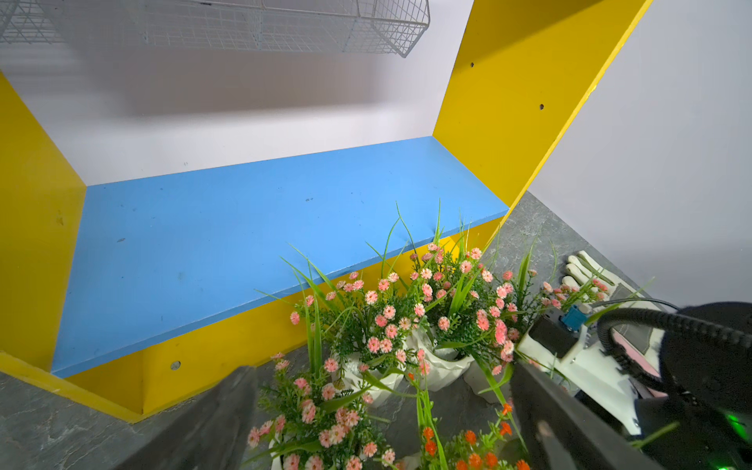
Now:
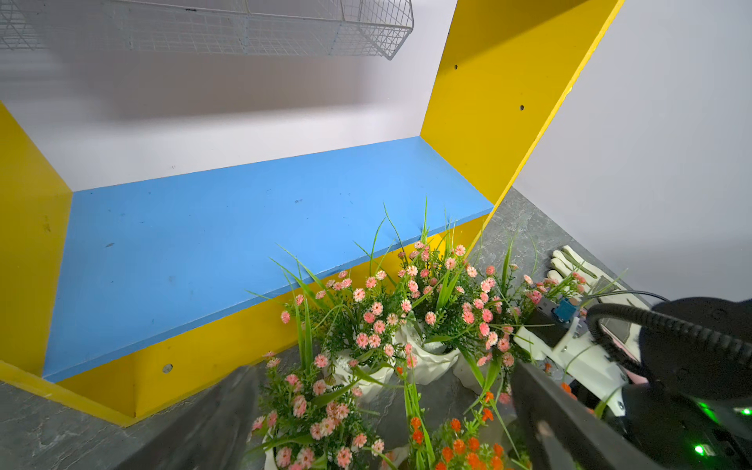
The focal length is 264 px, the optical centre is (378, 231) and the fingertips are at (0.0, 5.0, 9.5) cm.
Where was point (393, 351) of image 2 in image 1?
[404, 356]
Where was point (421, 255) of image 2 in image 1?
[435, 257]
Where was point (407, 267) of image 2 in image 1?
[421, 270]
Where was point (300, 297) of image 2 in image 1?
[310, 298]
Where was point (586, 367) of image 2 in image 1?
[596, 381]
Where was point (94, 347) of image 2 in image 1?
[102, 343]
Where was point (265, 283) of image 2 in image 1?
[274, 282]
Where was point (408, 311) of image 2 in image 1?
[421, 316]
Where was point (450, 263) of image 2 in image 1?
[465, 267]
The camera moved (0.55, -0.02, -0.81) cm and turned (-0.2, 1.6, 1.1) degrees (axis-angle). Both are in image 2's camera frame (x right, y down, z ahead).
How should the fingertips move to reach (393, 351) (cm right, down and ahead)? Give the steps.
In image 1: (404, 356)
Lens distortion: small
Corrected for the turn = (404, 356) rotated by (0.2, -1.6, -1.1) degrees = (399, 354)
Shift in x = 399 − 393 = 6 px, too small to triangulate
Depth by eye ≈ 22.6 cm
Right of the camera ≈ 1.2 cm
Down from the camera ≈ 9.6 cm
Offset = (right, down, depth) − fingertips = (1.2, 9.6, 22.6) − (0.0, 5.0, 9.5) = (1.2, 4.6, 13.1) cm
Between the fingers? no
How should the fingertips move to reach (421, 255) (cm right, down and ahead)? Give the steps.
In image 1: (435, 257)
Lens distortion: small
Corrected for the turn = (435, 257) rotated by (0.2, -1.6, -1.1) degrees = (428, 255)
Shift in x = 428 − 421 = 7 px, too small to triangulate
Depth by eye ≈ 26.4 cm
Right of the camera ≈ 4.3 cm
Down from the camera ≈ 2.2 cm
Offset = (right, down, depth) − fingertips = (4.3, 2.2, 26.4) − (0.0, 5.0, 9.5) = (4.3, -2.8, 16.9) cm
Between the fingers? no
